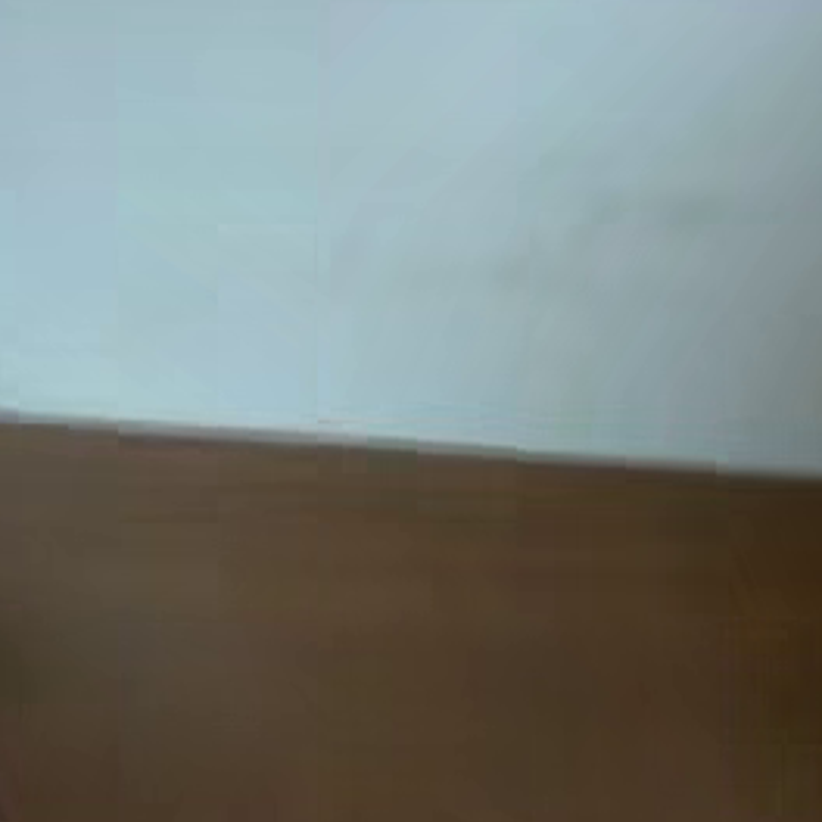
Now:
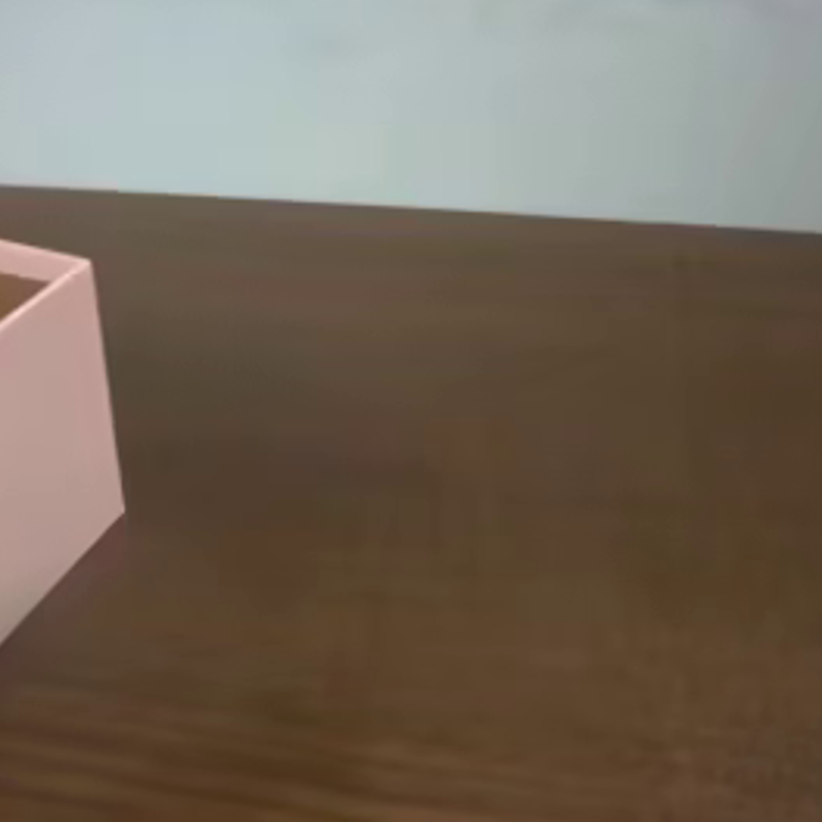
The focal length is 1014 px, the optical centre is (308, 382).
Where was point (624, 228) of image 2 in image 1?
[451, 459]
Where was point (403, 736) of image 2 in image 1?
out of view
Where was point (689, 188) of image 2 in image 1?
[509, 425]
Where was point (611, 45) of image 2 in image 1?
[441, 318]
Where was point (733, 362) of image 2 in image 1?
[529, 646]
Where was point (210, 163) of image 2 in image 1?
[72, 391]
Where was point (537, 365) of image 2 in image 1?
[363, 658]
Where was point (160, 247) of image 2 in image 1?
[26, 497]
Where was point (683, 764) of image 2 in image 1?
out of view
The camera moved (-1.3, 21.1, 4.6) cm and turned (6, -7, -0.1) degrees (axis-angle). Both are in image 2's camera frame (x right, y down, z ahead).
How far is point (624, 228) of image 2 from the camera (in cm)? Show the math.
Match in image 1: (451, 459)
Lens distortion: small
Corrected for the turn = (451, 459) rotated by (-6, 7, 0.1) degrees = (583, 571)
Shift in y = 571 − 228 = 343 px
Pixels from centre = 571 − 382 = 189 px
Depth = (focal length × move down − pixels from centre × move ahead) ÷ shift = (1014 × 21.1 − 189 × 4.6) ÷ 343 = (21395.4 − 869.4) ÷ 343 = 20526 ÷ 343 = 59.8 cm
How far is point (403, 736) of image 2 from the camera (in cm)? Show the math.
Match in image 1: out of view, so can't triangulate
Estimated depth ≈ 29.6 cm
